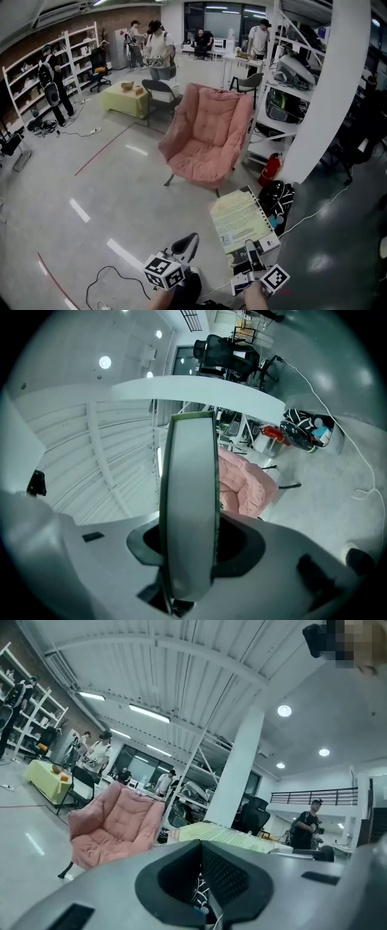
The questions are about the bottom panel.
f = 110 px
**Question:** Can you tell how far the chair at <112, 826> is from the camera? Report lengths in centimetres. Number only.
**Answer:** 89.9

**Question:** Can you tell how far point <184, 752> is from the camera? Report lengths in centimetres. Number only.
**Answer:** 518.1

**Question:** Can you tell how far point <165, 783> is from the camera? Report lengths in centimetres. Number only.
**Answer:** 396.2

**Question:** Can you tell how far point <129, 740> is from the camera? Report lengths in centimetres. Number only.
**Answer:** 554.6

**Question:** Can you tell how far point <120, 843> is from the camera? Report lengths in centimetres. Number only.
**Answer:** 79.7

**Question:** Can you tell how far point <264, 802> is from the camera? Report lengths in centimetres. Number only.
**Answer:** 157.5

